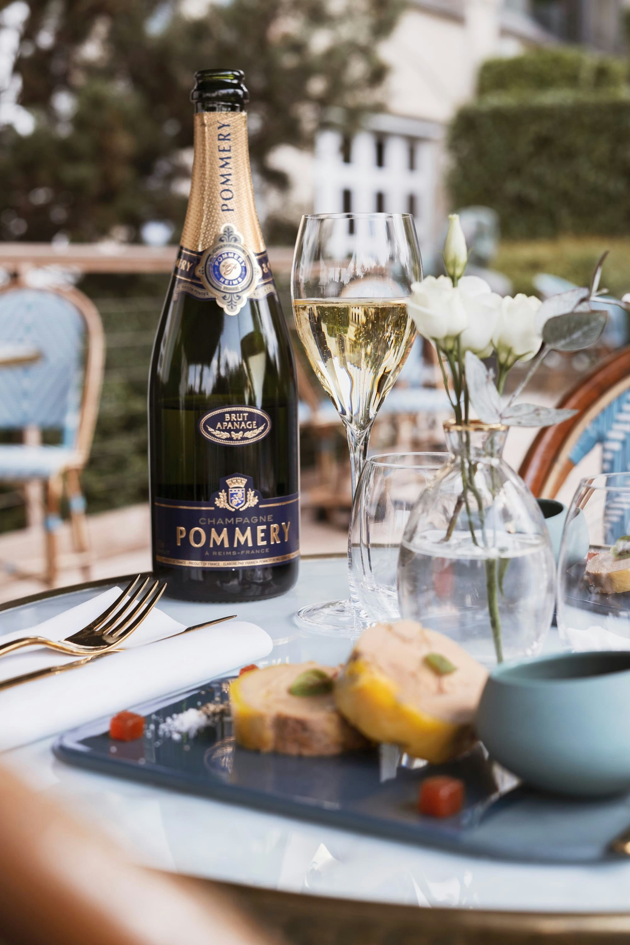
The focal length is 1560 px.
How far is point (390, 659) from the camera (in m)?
0.677
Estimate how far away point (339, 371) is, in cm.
95.6
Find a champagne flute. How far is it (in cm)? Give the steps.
Location: (353, 333)
Endpoints: (336, 633), (362, 214)
Apparent size = sqrt((362 - 336)^2 + (633 - 214)^2) = 420 px
Real size: about 25.2 cm
Depth = focal length * real size / apparent size = 1560 * 25.2 / 420 = 93.6 cm
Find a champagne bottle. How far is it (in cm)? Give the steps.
Location: (224, 383)
Endpoints: (220, 73), (228, 598)
Apparent size = sqrt((228 - 220)^2 + (598 - 73)^2) = 525 px
Real size: about 33.3 cm
Depth = focal length * real size / apparent size = 1560 * 33.3 / 525 = 98.9 cm
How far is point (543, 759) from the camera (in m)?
0.638
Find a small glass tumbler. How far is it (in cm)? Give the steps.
Location: (383, 528)
Endpoints: (359, 628), (402, 453)
Apparent size = sqrt((402 - 359)^2 + (628 - 453)^2) = 180 px
Real size: about 10.0 cm
Depth = focal length * real size / apparent size = 1560 * 10.0 / 180 = 86.7 cm
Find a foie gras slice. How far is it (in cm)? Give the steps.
Location: (412, 690)
Endpoints: (351, 654), (472, 730)
Apparent size = sqrt((472 - 351)^2 + (730 - 654)^2) = 143 px
Real size: about 6.1 cm
Depth = focal length * real size / apparent size = 1560 * 6.1 / 143 = 66.5 cm
